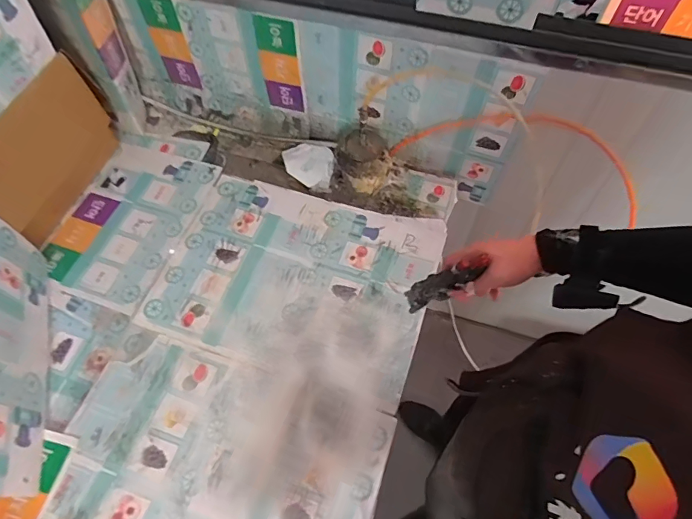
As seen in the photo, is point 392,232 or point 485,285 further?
point 392,232

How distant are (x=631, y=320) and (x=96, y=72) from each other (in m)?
1.10

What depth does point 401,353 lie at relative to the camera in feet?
2.69

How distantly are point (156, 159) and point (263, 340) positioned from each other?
54.1cm

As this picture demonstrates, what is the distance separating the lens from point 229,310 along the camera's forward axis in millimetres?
872

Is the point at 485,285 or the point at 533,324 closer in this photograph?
the point at 485,285

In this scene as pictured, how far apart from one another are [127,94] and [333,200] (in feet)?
1.75

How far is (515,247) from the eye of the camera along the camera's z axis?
1.850 ft

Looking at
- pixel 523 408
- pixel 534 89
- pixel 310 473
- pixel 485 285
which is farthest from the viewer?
pixel 534 89

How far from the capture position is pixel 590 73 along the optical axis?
2.481ft

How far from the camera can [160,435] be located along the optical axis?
760 mm

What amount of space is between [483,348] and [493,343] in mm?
41

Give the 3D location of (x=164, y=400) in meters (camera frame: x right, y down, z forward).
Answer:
(-0.319, 0.248, 0.786)

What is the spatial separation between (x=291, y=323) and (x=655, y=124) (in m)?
0.76

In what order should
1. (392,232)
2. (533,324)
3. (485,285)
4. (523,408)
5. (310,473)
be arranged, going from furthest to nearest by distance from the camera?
(533,324) → (392,232) → (310,473) → (485,285) → (523,408)

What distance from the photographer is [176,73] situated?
1050 mm

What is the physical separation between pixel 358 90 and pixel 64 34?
62.7 cm

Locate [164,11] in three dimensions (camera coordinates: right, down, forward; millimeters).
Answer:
(-371, -506, 915)

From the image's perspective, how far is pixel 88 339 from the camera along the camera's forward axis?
0.86 m

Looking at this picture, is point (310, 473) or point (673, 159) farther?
point (673, 159)

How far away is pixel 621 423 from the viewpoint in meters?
0.32

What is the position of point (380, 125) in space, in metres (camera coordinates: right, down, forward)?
(0.076, -0.294, 0.980)

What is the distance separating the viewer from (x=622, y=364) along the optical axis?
349 mm
